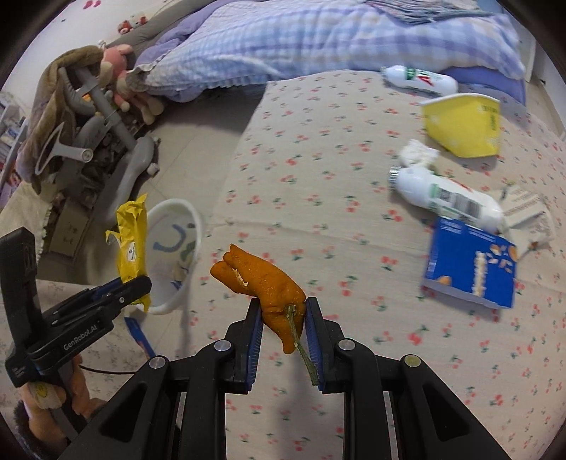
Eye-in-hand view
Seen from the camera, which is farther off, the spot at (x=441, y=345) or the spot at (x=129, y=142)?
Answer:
The spot at (x=129, y=142).
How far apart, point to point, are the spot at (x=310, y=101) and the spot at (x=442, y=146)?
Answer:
Roughly 199mm in a straight line.
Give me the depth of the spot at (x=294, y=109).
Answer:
The depth is 279mm.
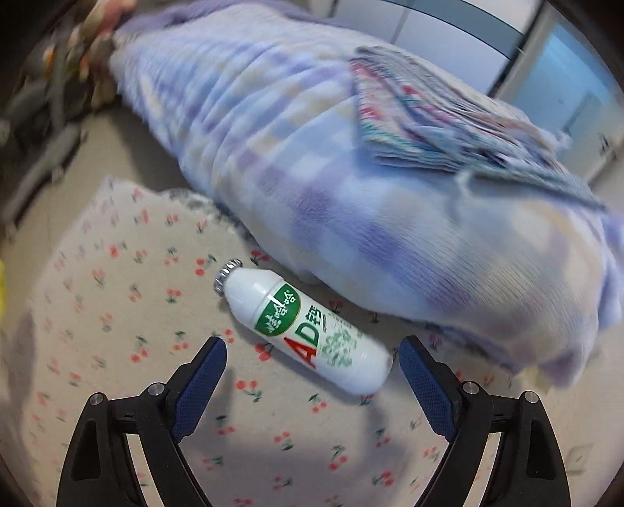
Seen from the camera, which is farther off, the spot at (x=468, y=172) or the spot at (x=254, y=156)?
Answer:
The spot at (x=254, y=156).
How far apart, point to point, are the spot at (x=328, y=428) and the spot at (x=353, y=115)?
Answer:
Roughly 197mm in a straight line.
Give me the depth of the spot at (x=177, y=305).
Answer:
The depth is 145mm.
